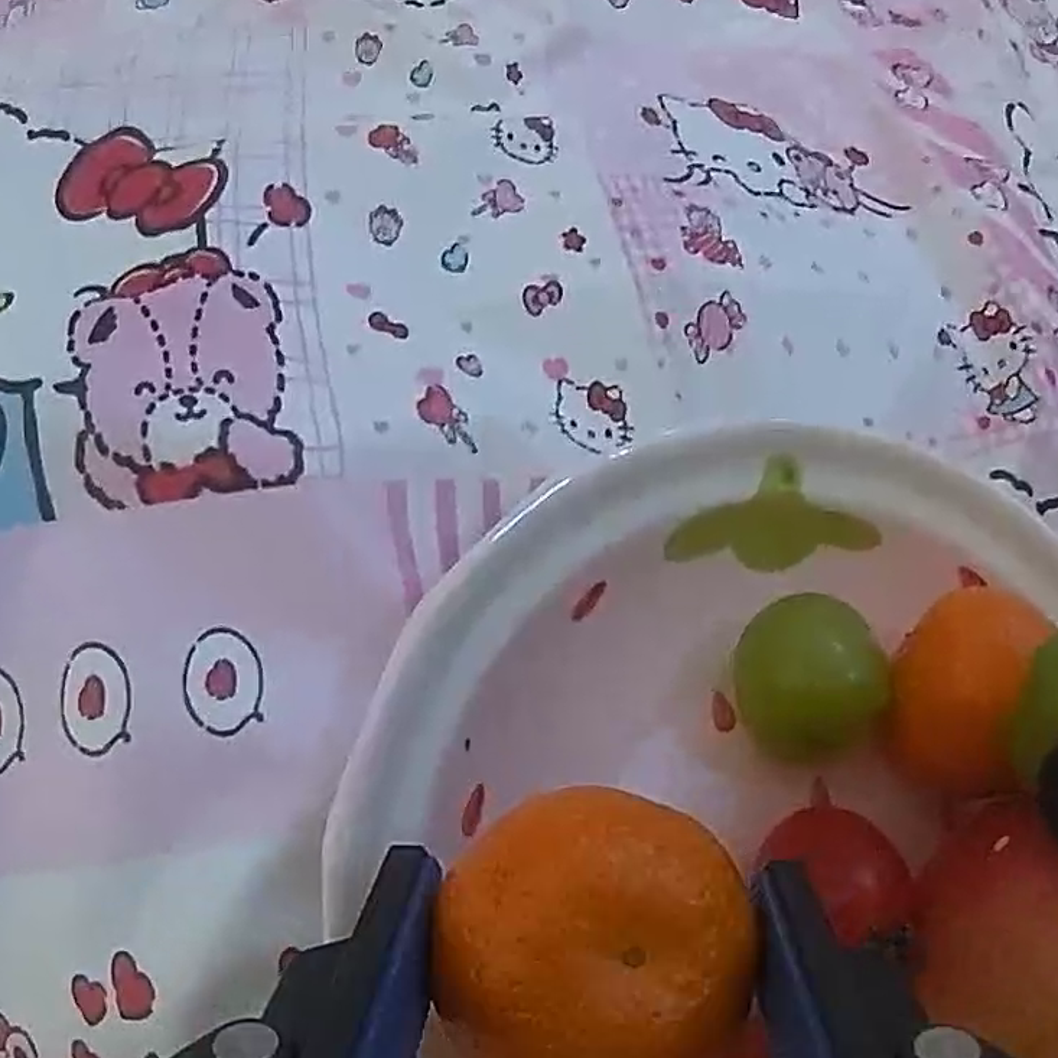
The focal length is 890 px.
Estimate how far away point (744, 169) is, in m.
0.215
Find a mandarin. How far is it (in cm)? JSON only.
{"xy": [595, 951], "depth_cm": 9.6}
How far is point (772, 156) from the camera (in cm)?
22.1
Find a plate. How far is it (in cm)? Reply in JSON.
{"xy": [443, 653], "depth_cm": 14.6}
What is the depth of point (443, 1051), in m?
0.131
